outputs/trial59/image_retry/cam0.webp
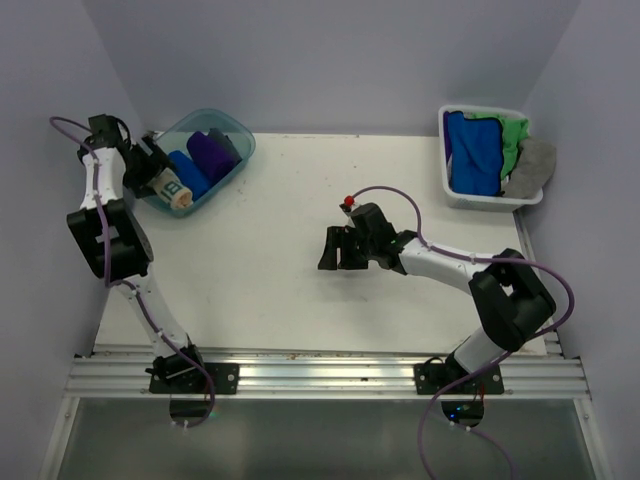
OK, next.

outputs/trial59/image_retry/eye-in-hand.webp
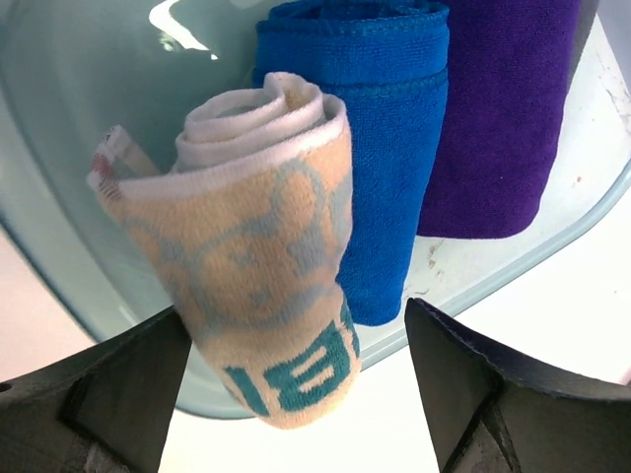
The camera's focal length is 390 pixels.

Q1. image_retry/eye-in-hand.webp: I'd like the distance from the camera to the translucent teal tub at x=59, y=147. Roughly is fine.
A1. approx. 7 inches

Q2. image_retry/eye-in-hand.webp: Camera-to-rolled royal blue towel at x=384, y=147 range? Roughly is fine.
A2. approx. 6 inches

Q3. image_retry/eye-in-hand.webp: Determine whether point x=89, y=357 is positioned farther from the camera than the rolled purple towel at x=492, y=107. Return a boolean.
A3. false

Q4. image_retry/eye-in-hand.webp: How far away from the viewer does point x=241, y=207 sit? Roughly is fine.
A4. approx. 4 inches

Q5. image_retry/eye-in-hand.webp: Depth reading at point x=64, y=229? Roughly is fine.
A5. approx. 7 inches

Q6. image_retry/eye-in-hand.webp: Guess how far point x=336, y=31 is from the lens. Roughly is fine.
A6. approx. 5 inches

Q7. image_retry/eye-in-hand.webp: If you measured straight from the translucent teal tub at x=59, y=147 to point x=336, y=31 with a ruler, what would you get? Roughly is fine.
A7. approx. 5 inches

